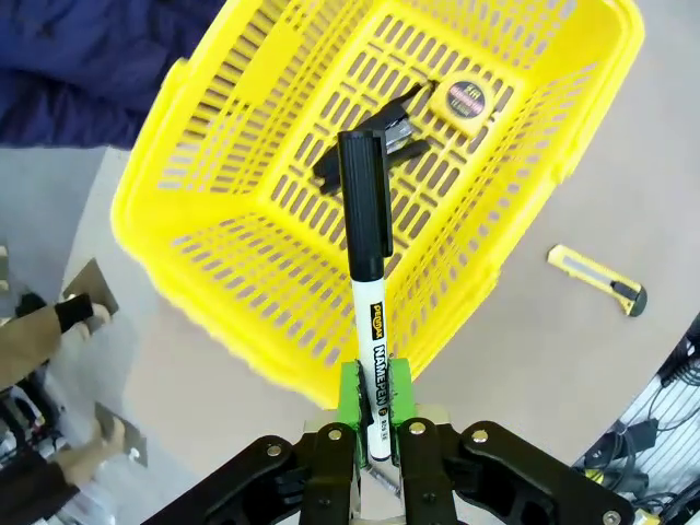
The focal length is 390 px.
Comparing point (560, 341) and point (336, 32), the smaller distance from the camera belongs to point (336, 32).
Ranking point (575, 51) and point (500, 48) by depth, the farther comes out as point (500, 48).
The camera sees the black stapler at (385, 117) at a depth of 372 mm.
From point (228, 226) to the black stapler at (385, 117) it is 192 mm.
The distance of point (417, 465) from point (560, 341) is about 395 mm.
